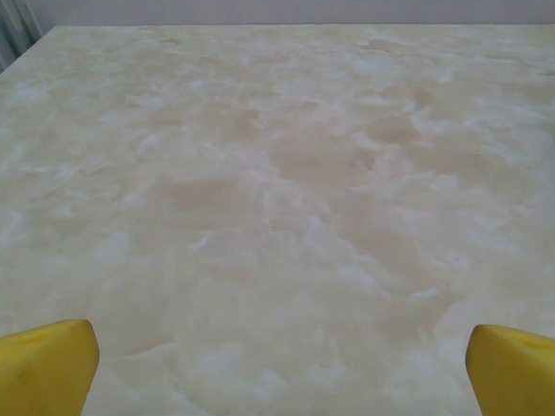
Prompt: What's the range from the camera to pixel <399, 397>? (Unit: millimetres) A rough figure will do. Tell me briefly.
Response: Maybe 150 mm.

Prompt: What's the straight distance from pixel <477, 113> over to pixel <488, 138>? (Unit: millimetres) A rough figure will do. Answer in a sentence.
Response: It comes to 31 mm.

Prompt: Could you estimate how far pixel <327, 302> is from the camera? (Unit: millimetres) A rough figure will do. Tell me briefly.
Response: About 181 mm from the camera.

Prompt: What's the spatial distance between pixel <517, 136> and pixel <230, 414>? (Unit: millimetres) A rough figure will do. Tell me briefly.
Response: Close to 261 mm.

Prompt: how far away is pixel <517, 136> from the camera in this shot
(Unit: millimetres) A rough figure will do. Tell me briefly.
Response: Estimated at 266 mm.

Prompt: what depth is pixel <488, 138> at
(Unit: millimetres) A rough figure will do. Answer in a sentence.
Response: Its depth is about 265 mm.

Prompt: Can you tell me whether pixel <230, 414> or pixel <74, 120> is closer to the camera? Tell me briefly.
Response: Pixel <230, 414>.

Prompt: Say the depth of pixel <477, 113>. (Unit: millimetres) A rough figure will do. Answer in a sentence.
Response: Its depth is about 286 mm.

